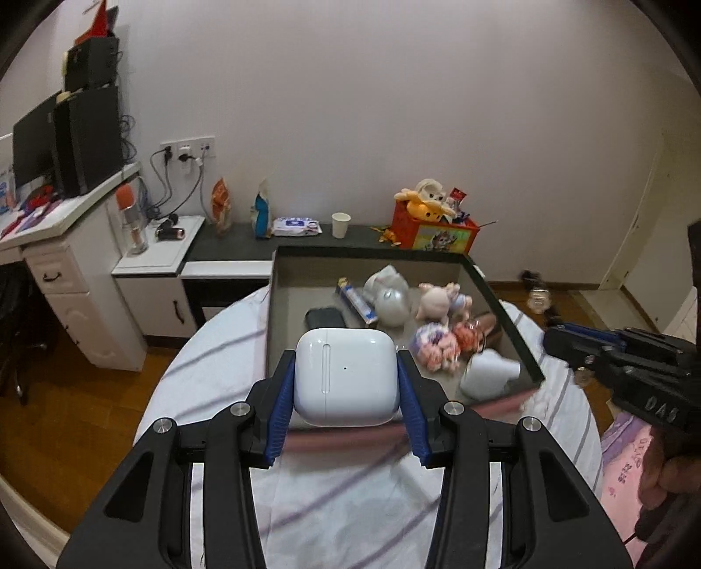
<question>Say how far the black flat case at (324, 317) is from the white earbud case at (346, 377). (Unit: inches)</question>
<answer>Looks like 8.2 inches.</answer>
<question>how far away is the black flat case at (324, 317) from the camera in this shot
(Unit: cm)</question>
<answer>About 31.1 centimetres from the camera.</answer>
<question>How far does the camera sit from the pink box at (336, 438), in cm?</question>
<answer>18.9 centimetres or so.</answer>
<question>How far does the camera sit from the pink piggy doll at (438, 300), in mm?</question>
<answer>Approximately 322 millimetres.</answer>
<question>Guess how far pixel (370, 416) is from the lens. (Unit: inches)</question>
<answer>Pixel (370, 416) sits about 3.9 inches away.</answer>
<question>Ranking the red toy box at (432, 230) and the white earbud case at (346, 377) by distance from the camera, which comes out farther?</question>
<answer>I'd go with the red toy box.</answer>
